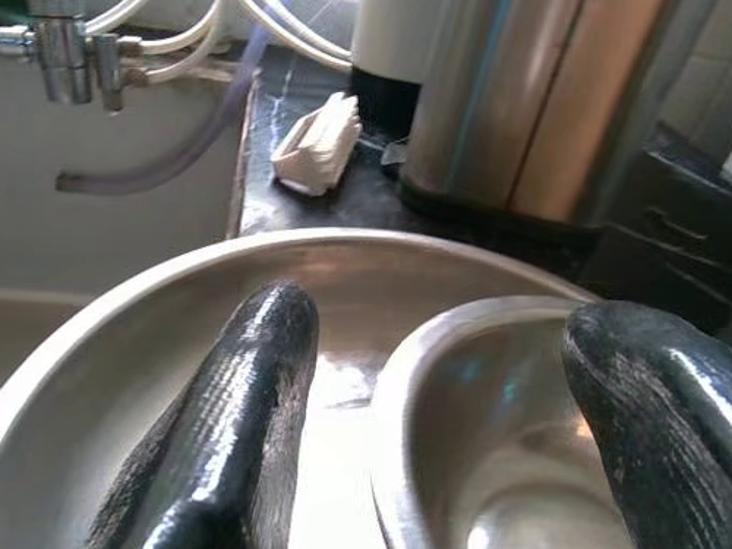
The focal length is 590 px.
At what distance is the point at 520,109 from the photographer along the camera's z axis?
0.270 meters

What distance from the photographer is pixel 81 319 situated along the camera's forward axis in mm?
144

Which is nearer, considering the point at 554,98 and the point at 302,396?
the point at 302,396

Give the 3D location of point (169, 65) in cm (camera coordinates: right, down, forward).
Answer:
(-11.3, -12.0, 33.8)

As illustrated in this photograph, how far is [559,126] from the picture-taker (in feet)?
0.895

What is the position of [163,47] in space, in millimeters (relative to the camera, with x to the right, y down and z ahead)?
(-113, -127, 328)

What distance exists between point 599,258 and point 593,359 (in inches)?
8.95

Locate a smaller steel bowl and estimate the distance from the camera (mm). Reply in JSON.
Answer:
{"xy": [543, 494], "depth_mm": 160}

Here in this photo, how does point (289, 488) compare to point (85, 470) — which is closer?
point (289, 488)

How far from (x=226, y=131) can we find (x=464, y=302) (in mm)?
303

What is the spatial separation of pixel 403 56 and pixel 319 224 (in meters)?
0.153

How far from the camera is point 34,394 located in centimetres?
12.4

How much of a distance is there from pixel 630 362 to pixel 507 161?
8.66 inches

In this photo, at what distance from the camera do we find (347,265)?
0.203m

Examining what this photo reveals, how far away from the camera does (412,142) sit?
0.303 meters

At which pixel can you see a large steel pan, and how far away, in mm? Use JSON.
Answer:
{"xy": [106, 435], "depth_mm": 137}

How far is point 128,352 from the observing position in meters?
0.149

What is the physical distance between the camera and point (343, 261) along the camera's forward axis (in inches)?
7.96

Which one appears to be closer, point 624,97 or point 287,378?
point 287,378
